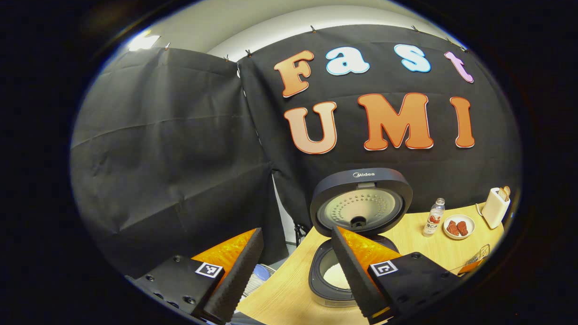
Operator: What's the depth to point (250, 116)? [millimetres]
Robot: 1044 mm.
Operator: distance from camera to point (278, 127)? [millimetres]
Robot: 1008 mm.
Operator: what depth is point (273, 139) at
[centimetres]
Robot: 103.1 cm.
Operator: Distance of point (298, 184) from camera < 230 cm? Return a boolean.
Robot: True
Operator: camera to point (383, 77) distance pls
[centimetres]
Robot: 49.9 cm.
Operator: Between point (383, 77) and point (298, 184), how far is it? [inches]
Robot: 36.8 in.
